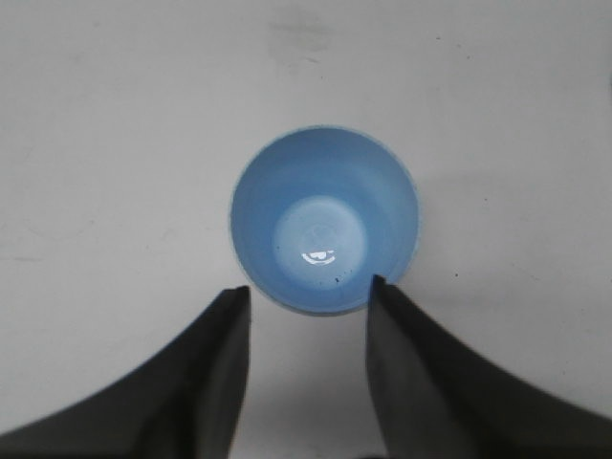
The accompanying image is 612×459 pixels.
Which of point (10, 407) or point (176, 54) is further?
point (176, 54)

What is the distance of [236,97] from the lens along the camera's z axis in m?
0.28

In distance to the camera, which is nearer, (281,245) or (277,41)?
(281,245)

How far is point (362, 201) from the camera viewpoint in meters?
0.24

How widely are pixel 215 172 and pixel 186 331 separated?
0.18 m

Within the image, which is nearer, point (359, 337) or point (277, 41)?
point (359, 337)

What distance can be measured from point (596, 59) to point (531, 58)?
3.9 cm

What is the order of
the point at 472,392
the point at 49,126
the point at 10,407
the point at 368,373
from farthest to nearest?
1. the point at 49,126
2. the point at 10,407
3. the point at 368,373
4. the point at 472,392

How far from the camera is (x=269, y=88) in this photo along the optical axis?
0.28m

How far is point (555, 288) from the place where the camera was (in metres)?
0.26

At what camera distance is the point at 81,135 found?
271mm

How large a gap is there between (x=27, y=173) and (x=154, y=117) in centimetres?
7.7

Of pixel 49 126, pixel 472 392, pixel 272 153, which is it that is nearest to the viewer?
pixel 472 392

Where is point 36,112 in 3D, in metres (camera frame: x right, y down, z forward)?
(-0.156, -0.056, 0.274)

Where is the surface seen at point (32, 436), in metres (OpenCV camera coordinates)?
(-0.035, 0.029, 0.061)

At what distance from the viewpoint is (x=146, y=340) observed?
251mm

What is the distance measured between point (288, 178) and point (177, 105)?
91 millimetres

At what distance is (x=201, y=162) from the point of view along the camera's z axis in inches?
10.63

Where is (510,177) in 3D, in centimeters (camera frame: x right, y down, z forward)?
(11.6, -1.8, 26.9)

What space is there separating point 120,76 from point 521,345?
27.1 cm

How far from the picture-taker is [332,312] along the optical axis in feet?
0.61

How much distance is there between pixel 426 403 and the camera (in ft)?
0.27

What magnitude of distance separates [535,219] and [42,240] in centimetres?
27.4
